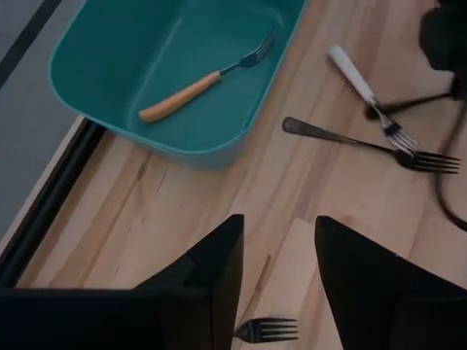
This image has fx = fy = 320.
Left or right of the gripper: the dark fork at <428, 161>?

Right

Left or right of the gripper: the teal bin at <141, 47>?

Left

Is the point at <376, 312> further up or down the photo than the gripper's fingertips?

Down

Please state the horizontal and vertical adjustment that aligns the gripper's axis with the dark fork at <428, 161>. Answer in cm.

19.5 centimetres to the right, 5.5 centimetres down

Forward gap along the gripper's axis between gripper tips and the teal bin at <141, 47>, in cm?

31.0 centimetres

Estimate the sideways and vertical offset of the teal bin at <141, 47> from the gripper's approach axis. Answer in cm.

15.0 centimetres to the left, 7.5 centimetres up

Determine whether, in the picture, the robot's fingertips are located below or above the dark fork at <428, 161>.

Below

